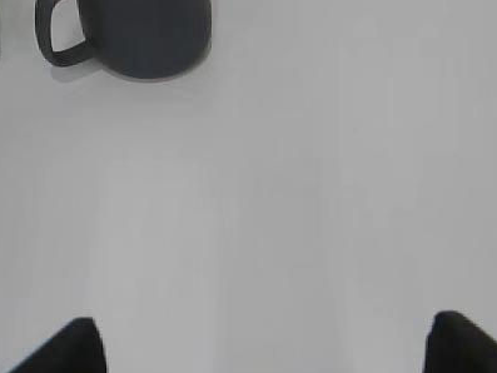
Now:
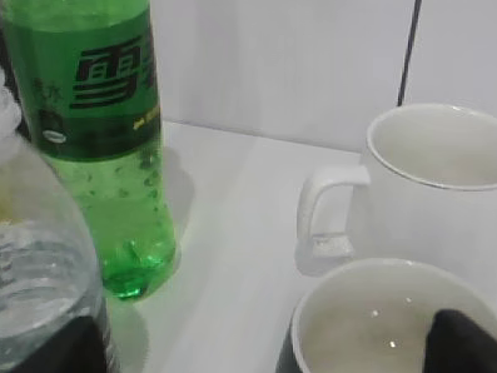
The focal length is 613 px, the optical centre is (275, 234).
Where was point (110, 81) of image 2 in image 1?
out of view
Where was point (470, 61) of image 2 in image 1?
out of view
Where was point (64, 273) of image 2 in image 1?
out of view
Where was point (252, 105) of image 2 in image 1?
out of view
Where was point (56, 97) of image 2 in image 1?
out of view
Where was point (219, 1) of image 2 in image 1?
out of view
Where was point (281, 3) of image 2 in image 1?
out of view
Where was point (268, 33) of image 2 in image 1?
out of view
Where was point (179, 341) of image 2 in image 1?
[20, 12]
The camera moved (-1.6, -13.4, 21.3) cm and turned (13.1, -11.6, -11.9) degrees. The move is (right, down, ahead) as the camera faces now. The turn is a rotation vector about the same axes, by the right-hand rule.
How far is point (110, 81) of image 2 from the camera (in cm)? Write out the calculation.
Match in image 1: out of view, so can't triangulate
Estimated depth ≈ 25.0 cm
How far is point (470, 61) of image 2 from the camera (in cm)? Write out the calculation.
Match in image 1: out of view, so can't triangulate
Estimated depth ≈ 39.5 cm
